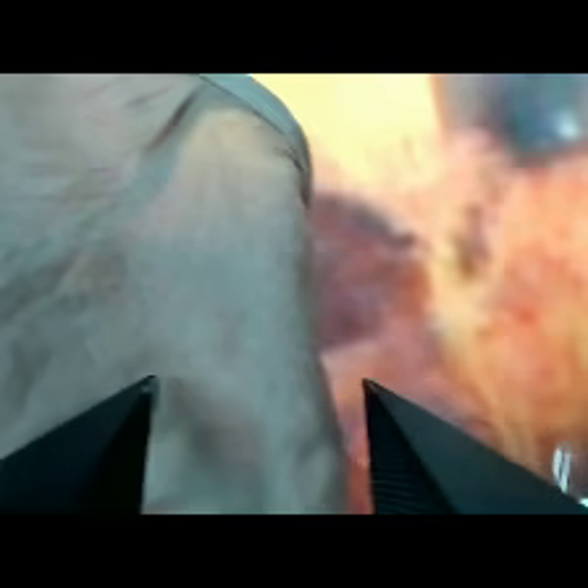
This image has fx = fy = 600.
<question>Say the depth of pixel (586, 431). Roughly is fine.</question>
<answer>~6 in</answer>
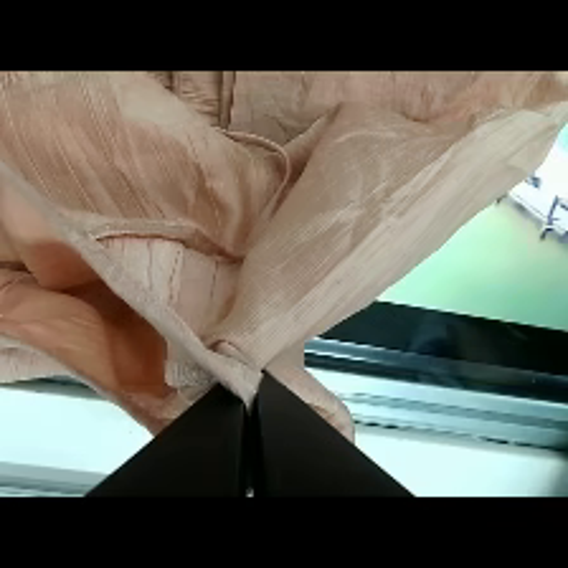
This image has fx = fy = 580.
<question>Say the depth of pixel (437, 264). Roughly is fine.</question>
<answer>~16 in</answer>
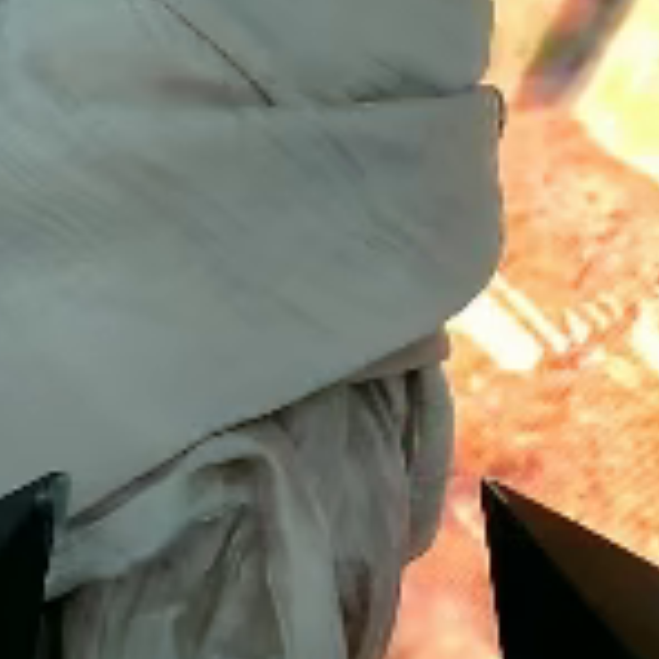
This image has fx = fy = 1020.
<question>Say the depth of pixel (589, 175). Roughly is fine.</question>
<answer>~11 in</answer>
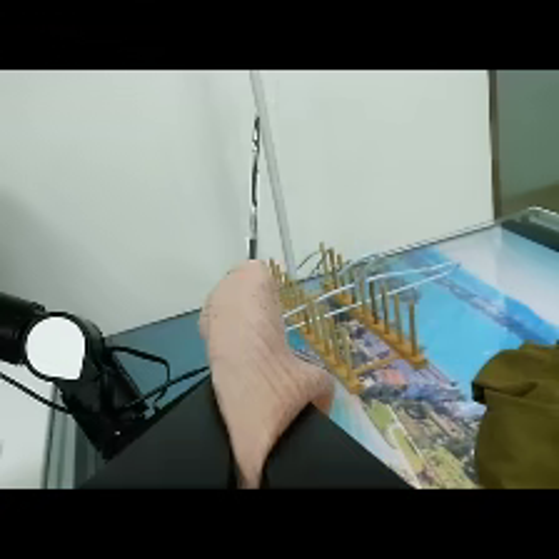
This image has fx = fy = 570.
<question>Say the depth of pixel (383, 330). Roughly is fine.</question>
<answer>~38 in</answer>
